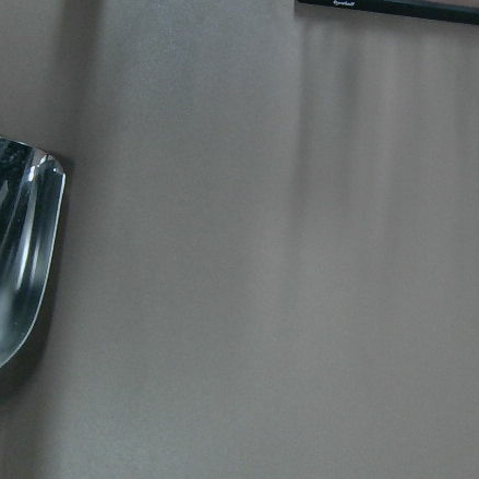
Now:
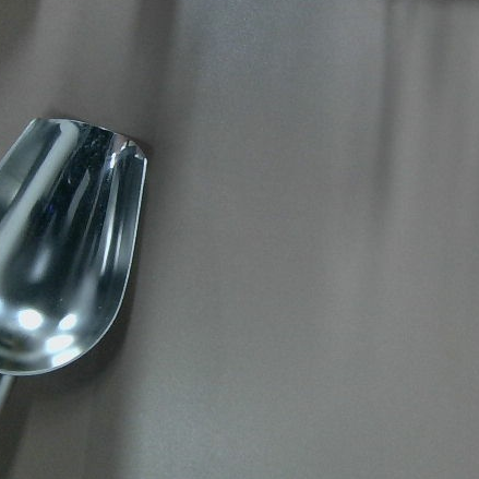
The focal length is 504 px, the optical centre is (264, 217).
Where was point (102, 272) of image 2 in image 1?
[17, 287]
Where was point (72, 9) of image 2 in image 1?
out of view
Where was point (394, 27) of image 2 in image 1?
[311, 52]
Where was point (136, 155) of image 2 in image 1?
[55, 169]
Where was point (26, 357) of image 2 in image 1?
out of view
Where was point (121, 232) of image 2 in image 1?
[38, 247]
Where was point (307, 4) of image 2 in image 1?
[228, 28]
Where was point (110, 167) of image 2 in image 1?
[28, 181]
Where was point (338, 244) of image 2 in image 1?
[259, 258]
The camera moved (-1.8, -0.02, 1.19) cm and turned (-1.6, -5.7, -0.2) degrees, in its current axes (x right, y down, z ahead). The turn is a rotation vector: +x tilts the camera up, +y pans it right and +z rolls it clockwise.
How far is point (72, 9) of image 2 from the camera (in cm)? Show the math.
Same point in image 1: out of view, so can't triangulate
Estimated depth ~ 31.6 cm
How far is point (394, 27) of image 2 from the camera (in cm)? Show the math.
Same point in image 1: (311, 52)
Lens distortion: small
Corrected for the turn = (311, 52) rotated by (1.6, 5.7, 0.2) degrees = (364, 34)
Parallax in x = 364 - 394 = -30 px
Pixels from centre = 364 - 264 = 100 px
Depth = (focal length * move right - pixels from centre * move ahead) / parallax = (504 * (-1.8) - 100 * 1.19) / (-30) = (-907.2 - 119) / (-30) = -1026.2 / (-30) = 34.2 cm
